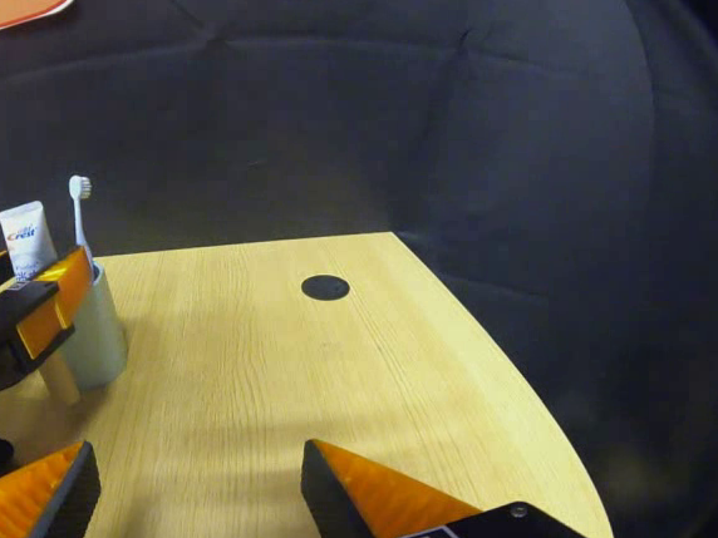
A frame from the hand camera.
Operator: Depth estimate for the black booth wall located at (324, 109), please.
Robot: Close to 46.7 centimetres.
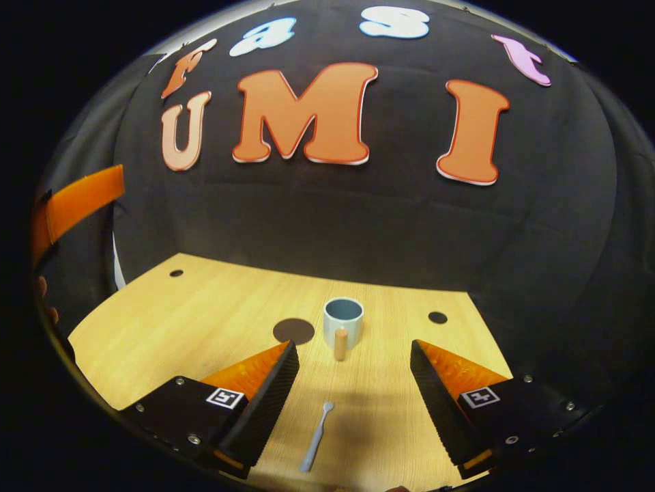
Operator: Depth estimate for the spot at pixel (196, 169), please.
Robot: Close to 61.5 centimetres.
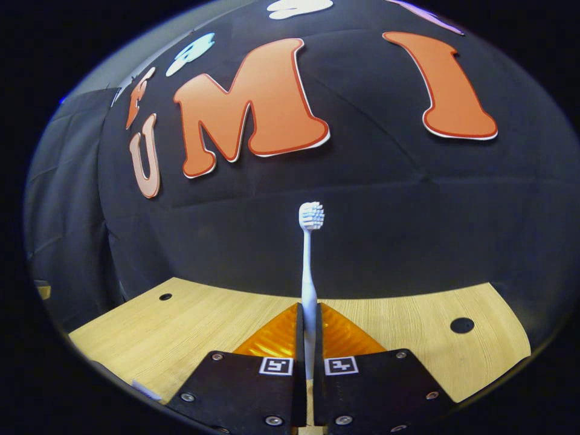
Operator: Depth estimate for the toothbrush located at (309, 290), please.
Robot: Close to 14.0 centimetres.
